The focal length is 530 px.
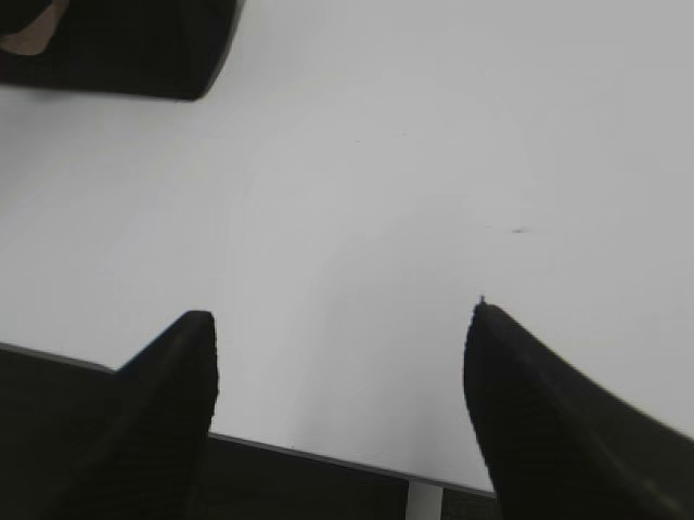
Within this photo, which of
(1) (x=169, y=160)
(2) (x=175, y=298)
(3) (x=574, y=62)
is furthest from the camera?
(3) (x=574, y=62)

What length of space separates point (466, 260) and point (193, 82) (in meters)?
0.259

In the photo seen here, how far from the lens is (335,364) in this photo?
0.333 metres

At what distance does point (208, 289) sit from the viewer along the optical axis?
0.356m

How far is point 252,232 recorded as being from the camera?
1.244ft

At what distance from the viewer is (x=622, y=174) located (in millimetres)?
416

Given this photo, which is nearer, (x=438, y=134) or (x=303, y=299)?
(x=303, y=299)

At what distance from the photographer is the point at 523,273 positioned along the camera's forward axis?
370mm

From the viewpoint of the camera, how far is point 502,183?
407 millimetres

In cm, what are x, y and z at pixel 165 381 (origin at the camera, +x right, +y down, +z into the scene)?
(-3.0, 2.3, 8.7)

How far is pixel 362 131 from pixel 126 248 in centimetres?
19.9

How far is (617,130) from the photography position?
43.8 centimetres

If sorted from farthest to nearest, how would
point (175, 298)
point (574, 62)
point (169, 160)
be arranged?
point (574, 62) > point (169, 160) > point (175, 298)

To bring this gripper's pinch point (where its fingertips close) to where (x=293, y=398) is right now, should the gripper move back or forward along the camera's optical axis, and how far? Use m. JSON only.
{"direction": "forward", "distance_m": 0.201}

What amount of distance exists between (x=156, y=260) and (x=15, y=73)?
0.216 m

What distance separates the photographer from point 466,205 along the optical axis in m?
0.396

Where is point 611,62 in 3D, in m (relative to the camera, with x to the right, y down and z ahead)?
(0.233, -0.159, 0.478)

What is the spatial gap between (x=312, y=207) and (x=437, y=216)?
0.302 ft

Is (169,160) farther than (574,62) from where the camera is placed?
No

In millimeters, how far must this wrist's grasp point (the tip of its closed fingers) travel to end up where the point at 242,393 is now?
222

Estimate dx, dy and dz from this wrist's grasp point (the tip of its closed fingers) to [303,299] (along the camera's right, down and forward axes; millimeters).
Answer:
(-30, 14, 233)

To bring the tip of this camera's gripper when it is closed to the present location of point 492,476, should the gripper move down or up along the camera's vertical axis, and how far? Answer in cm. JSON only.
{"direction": "down", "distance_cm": 2.1}

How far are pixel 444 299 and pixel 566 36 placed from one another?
0.978 ft

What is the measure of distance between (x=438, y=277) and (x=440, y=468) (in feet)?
0.396

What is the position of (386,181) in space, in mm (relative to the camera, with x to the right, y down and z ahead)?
(28, -45, 405)

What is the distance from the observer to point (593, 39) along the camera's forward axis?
0.492 meters

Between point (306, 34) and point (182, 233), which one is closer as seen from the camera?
point (182, 233)
